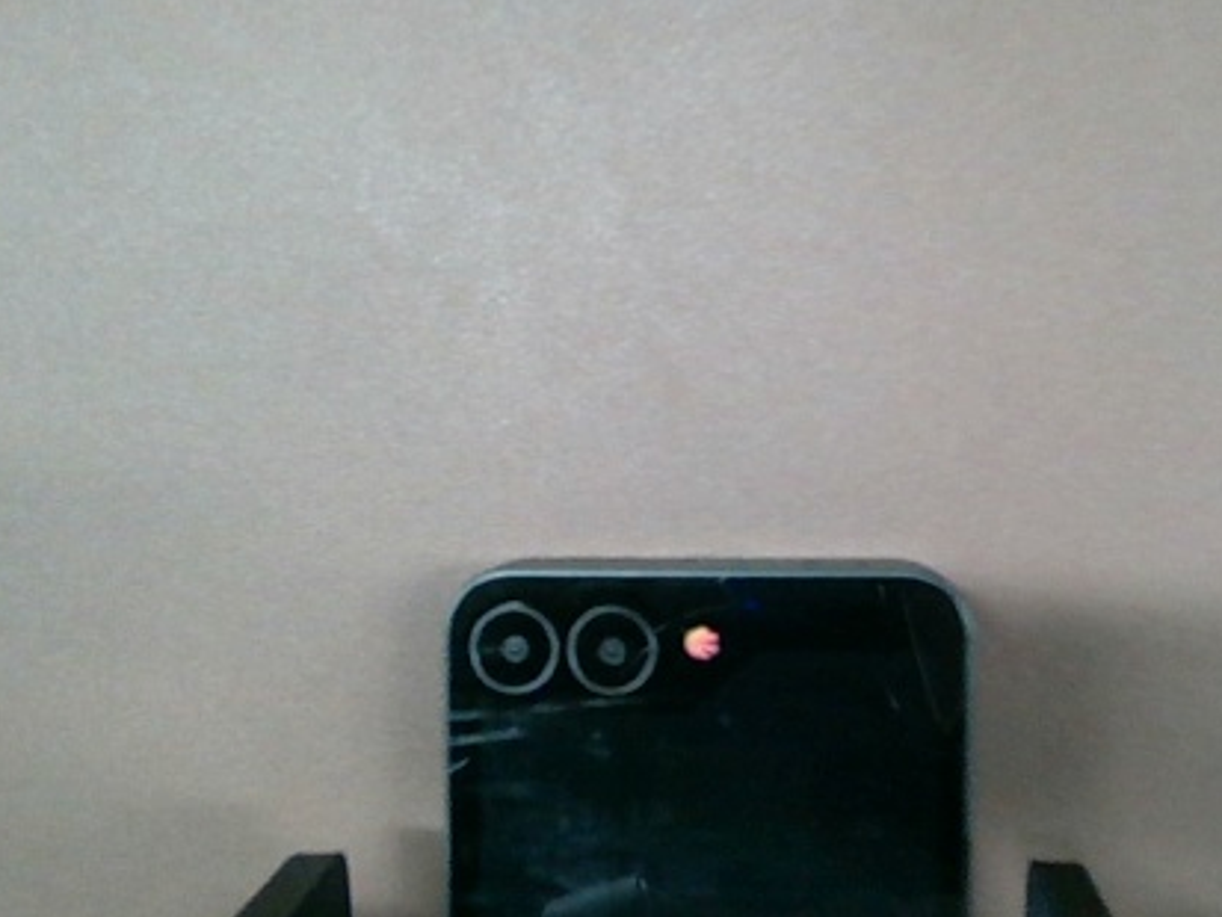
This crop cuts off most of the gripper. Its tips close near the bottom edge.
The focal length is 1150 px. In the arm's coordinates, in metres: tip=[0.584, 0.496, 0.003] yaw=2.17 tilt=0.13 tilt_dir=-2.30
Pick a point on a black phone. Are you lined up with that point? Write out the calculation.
Black phone: pixel (708, 856)
Going straight down, the gripper lands at: (698, 888)
Error right in the image ≈ 0.003 m
Error up in the image ≈ 0.009 m
Image right, in the arm's axes = (cos(yaw), sin(yaw)) = (cos(2.17), sin(2.17)) = (-0.564, 0.826)
Image up, in the arm's axes = (-sin(yaw), cos(yaw)) = (-0.826, -0.564)
Move = error right × image right + error up × image up = 0.003 × (-0.564, 0.826) + 0.009 × (-0.826, -0.564) = (-0.009, -0.003) m
Target = tip + move = (0.584, 0.496) + (-0.009, -0.003) = (0.575, 0.493) m
Length of the move = √((-0.009)² + (-0.003)²) = 0.009 m
Lined up (within 0.02 m)? 0.009 < 0.02, so yes
